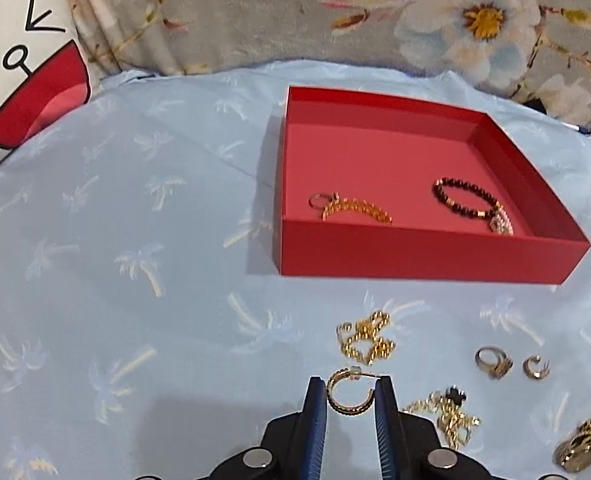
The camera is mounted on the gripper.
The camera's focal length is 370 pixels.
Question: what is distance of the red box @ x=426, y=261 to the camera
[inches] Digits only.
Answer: 9

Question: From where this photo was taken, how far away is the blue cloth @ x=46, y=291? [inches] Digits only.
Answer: 9

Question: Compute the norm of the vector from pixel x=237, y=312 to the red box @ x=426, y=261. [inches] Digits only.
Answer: 5

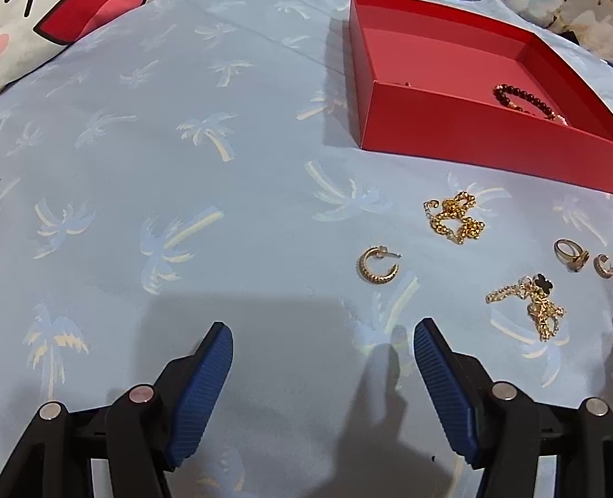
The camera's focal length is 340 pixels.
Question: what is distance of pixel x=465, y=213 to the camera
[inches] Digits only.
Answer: 7

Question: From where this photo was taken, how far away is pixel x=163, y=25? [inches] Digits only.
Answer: 12

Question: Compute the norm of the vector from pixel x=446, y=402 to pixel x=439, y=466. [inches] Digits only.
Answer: 2

